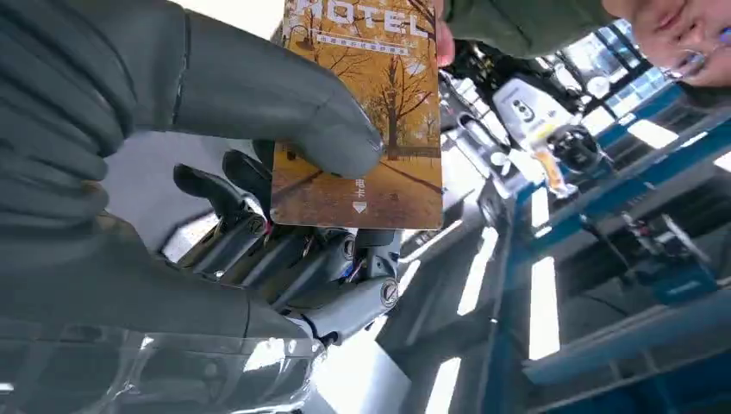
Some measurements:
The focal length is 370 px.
Input: Tell me the distance from the viewpoint to point (x=564, y=357).
Output: 2.30 metres
Input: Tell me the distance from the camera to point (x=571, y=379).
Output: 2.35 metres
Input: If I drew a straight line from point (x=621, y=343) to point (x=684, y=295), how long would it be?
Output: 0.51 metres
Input: Depth check: is point (x=684, y=295) in front of point (x=548, y=380) from the camera's point of view? Return a boolean.
Output: true
Input: What depth does the camera see point (x=606, y=360) at?
Output: 2.20 metres
